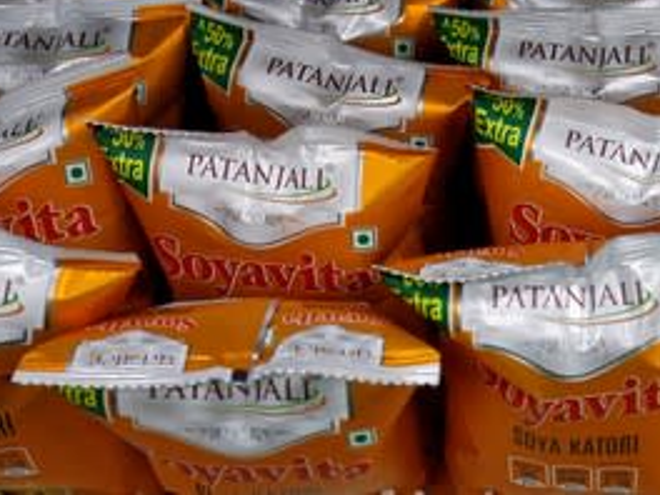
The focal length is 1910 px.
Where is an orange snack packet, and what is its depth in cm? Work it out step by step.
Position in the image: (271, 206)
Edges: (128, 198), (421, 213)
Size in pixels = √((421 − 128)² + (213 − 198)²) = 293 px
True size ≈ 11.5 cm
Depth = focal length × true size / size in pixels = 1910 × 11.5 / 293 = 75.0 cm
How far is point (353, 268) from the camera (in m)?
0.761
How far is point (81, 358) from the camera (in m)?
0.712
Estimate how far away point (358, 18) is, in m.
0.826
